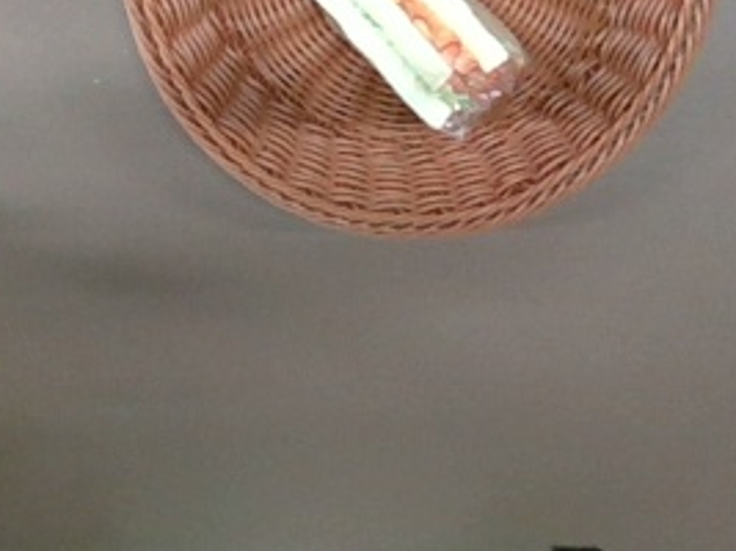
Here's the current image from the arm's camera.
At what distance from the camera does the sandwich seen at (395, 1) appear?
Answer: 0.477 m
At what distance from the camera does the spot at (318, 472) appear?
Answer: 0.689 m
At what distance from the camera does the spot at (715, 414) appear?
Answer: 0.676 m
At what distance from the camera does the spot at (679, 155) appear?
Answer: 0.611 m
